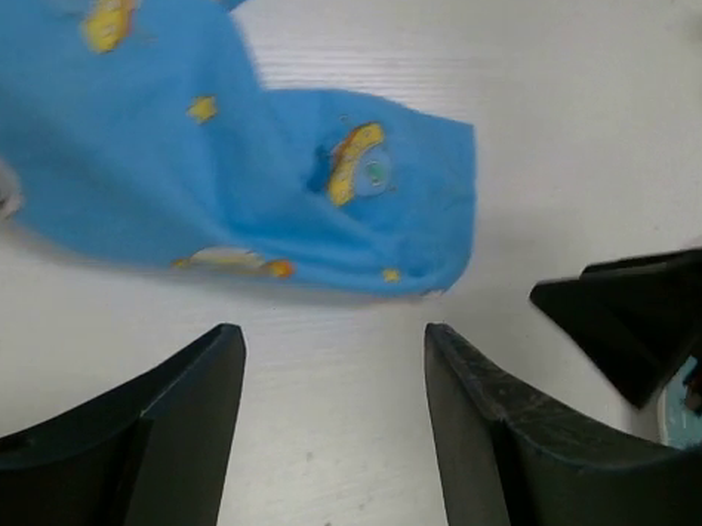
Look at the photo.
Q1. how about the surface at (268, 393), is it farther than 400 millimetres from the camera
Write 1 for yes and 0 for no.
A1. 0

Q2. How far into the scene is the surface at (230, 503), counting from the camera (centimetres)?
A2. 32.5 centimetres, roughly.

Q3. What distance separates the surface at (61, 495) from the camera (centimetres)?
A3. The surface at (61, 495) sits about 5.9 centimetres away.

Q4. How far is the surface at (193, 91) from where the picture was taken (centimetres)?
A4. Roughly 26.1 centimetres from the viewpoint.

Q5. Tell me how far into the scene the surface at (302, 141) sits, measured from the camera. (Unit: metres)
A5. I'd say 0.323 metres.

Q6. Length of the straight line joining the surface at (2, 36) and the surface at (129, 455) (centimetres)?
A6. They're about 21.6 centimetres apart.

